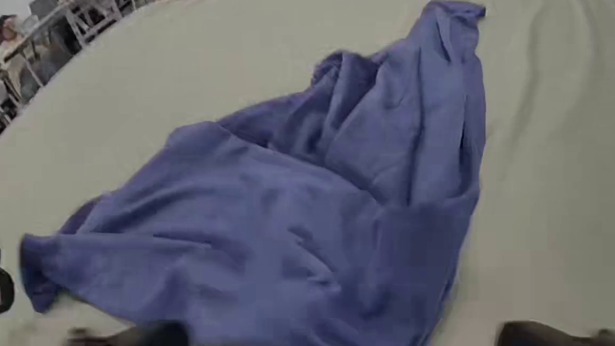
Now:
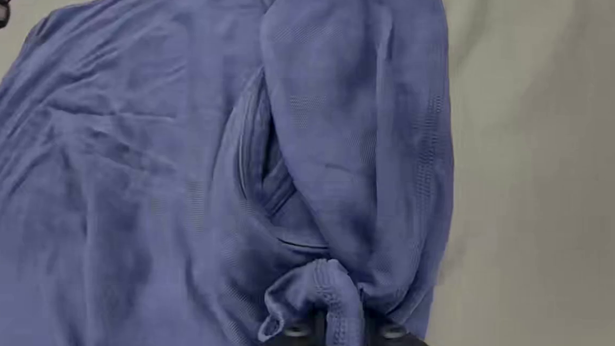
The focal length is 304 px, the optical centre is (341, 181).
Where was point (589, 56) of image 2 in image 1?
[601, 93]
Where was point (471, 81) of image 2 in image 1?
[536, 112]
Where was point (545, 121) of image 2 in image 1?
[578, 130]
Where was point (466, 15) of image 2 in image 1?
[525, 76]
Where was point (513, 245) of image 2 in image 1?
[573, 184]
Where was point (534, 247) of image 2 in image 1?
[583, 185]
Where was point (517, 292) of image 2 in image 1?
[580, 205]
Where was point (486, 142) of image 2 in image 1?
[550, 140]
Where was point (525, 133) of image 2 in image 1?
[568, 136]
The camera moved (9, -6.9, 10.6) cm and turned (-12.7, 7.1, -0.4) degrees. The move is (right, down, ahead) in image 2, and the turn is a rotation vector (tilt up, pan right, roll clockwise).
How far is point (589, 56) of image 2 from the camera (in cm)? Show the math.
Match in image 1: (601, 93)
Lens distortion: too large to triangulate
Depth by eye ~ 16.7 cm
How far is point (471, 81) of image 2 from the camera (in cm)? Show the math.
Match in image 1: (536, 112)
Lens distortion: too large to triangulate
Depth by eye ~ 15.1 cm
